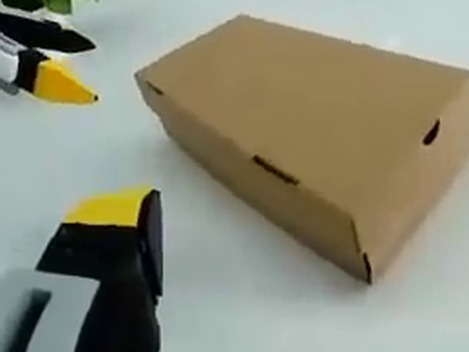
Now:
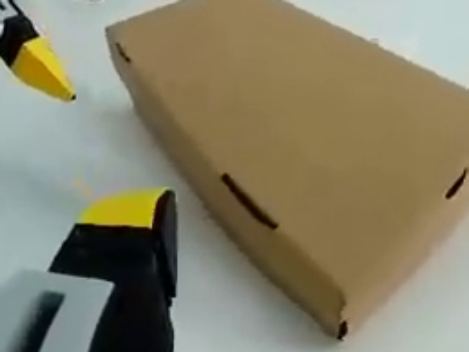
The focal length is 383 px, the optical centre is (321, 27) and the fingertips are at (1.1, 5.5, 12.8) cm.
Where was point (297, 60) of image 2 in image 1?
[299, 68]
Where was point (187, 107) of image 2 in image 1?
[219, 118]
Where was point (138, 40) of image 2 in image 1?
[165, 75]
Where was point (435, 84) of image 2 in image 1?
[413, 64]
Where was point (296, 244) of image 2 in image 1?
[313, 191]
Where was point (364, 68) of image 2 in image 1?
[355, 64]
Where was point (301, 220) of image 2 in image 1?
[317, 174]
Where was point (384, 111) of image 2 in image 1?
[372, 91]
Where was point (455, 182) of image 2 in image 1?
[430, 131]
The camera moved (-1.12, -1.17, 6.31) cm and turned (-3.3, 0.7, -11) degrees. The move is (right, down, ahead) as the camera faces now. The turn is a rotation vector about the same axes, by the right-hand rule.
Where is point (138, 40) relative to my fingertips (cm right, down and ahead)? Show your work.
In image 1: (165, 75)
Lens distortion: too large to triangulate
Depth by eye ~ 28.3 cm
Right of the camera ~ -14.8 cm
Down from the camera ~ 1.0 cm
Offset = (right, down, depth) - fingertips = (-14.8, 1.0, 28.3) - (1.1, 5.5, 12.8) = (-15.9, -4.5, 15.5) cm
Is that point where the fingertips would close? no
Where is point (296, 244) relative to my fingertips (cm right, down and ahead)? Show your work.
In image 1: (313, 191)
Lens distortion: too large to triangulate
Depth by eye ~ 13.7 cm
Right of the camera ~ -1.1 cm
Down from the camera ~ 8.7 cm
Offset = (right, down, depth) - fingertips = (-1.1, 8.7, 13.7) - (1.1, 5.5, 12.8) = (-2.2, 3.2, 0.9) cm
Is that point where the fingertips would close? no
